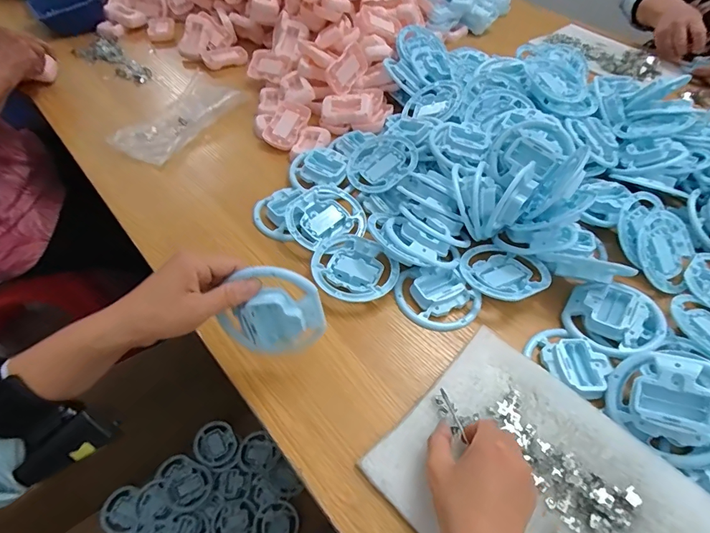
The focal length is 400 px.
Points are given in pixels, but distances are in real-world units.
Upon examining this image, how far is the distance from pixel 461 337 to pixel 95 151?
62.8cm

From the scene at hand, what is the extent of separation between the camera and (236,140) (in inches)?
27.20

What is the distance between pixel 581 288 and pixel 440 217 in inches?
7.52

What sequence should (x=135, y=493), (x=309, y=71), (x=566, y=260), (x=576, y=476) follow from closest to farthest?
(x=576, y=476), (x=566, y=260), (x=309, y=71), (x=135, y=493)

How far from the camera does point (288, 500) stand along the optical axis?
3.068ft

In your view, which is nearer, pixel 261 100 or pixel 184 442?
pixel 261 100

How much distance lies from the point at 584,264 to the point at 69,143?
2.516 feet

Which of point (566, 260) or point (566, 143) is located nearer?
point (566, 260)

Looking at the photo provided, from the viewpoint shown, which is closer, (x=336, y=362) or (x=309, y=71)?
(x=336, y=362)

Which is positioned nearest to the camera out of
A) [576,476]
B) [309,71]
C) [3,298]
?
[576,476]

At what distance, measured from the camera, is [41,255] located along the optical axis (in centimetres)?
75.5

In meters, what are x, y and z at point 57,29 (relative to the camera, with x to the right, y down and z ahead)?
(-0.626, -0.497, 0.880)

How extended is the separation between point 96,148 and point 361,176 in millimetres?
430

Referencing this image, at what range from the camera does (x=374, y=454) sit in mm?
366

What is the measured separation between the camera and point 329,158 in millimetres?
608

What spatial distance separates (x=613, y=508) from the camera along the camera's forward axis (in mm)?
338

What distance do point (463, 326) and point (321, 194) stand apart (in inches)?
10.16

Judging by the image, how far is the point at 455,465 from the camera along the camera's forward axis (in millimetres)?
314

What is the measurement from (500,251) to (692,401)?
250mm

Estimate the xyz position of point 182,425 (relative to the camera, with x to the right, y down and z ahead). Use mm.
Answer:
(-426, 393, 992)

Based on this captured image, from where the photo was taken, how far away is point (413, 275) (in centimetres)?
50.2

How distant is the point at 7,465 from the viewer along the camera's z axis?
0.29 m

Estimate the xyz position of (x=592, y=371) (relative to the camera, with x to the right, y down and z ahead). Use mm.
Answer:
(250, 112, 420)
